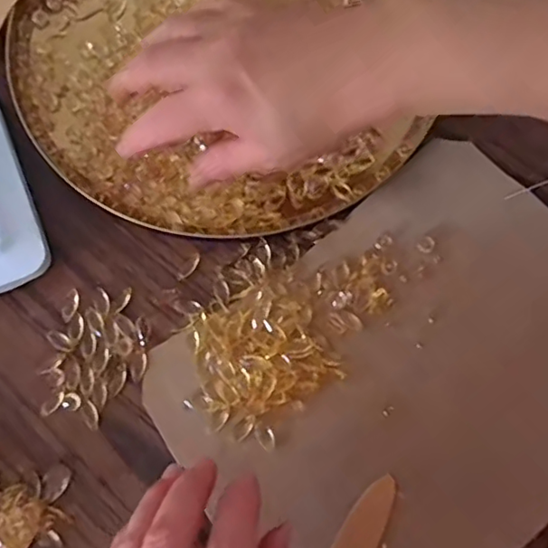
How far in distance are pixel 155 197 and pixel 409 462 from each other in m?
0.206

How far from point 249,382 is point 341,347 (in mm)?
56

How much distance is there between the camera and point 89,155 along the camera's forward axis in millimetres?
348

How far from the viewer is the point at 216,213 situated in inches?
13.33

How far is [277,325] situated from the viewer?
12.77 inches

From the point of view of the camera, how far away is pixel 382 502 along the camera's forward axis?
12.18 inches

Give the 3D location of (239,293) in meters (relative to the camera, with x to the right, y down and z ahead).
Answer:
(-0.021, 0.011, 0.332)

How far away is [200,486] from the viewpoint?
25.6cm

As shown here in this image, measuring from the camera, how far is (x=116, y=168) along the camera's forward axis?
34.6 centimetres

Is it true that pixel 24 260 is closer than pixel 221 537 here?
No

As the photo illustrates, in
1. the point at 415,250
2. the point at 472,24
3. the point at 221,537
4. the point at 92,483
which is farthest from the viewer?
the point at 415,250

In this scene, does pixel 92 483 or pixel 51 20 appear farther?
pixel 51 20

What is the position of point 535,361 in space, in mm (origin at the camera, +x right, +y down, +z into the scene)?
(145, 48, 334)

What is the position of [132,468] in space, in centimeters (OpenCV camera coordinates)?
(-7.7, 10.6, 31.3)

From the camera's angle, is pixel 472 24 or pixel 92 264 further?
pixel 92 264

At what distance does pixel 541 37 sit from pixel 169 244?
0.219 meters

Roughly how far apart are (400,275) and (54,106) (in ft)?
0.784

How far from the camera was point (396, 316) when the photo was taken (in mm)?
333

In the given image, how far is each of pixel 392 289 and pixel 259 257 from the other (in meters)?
0.079

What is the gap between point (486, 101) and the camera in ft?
0.907

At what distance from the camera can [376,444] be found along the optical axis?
1.040 feet

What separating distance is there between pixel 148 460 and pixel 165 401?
1.27 inches

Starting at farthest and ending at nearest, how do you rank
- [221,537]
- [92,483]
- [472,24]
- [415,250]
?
[415,250], [92,483], [472,24], [221,537]
